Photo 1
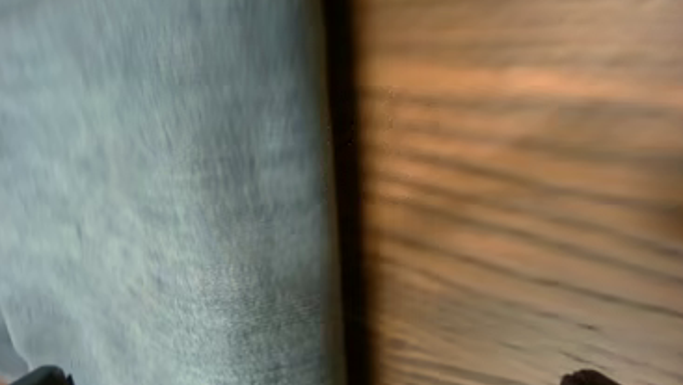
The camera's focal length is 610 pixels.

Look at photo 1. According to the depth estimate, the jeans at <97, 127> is 151 mm from the camera.
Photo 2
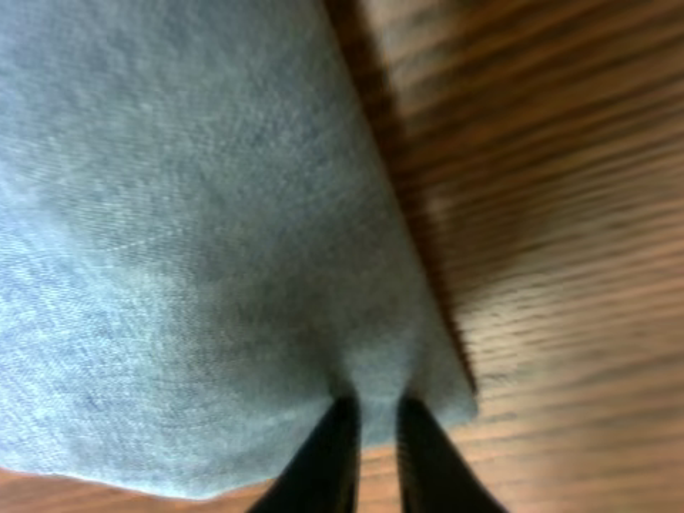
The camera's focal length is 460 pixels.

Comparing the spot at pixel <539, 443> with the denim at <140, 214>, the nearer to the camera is the denim at <140, 214>.
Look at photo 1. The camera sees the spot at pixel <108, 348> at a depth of 189 mm.
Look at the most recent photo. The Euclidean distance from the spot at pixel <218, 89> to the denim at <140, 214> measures 29 mm.
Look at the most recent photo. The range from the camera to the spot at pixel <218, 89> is 73 mm.
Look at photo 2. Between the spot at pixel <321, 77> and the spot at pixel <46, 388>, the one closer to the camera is the spot at pixel <321, 77>.
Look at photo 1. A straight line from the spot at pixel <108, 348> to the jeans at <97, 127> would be 77 mm long.
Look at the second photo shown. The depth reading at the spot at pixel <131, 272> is 93 mm.
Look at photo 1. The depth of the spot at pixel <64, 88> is 156 mm.
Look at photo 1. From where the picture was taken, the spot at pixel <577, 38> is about 116 mm away.
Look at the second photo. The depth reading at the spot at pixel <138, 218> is 87 mm.
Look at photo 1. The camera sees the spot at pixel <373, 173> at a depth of 152 mm.
